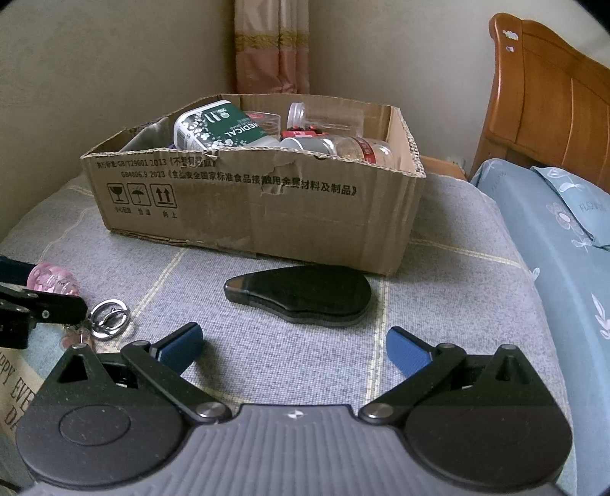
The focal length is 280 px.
Say how far the spot at pixel x=103, y=69 is from the spot at pixel x=463, y=322. (Unit: mm)
~631 millimetres

The spot at pixel x=103, y=69 is how far from the camera, in mm?
~342 millimetres

checking depth order, the spot at pixel x=344, y=89 or the spot at pixel x=456, y=367 nearer the camera?
the spot at pixel x=456, y=367

Distance from the spot at pixel x=329, y=478 to the spot at pixel x=456, y=367, in mm?
~58 millimetres

What's the 3D distance the spot at pixel x=344, y=89 to the spot at pixel x=183, y=270, in mm?
~1086 millimetres

Let me know the depth of the spot at pixel x=181, y=44. (Unit: mm)
~514 millimetres

Quick one: depth of the spot at pixel x=463, y=322, in mm?
~158 millimetres

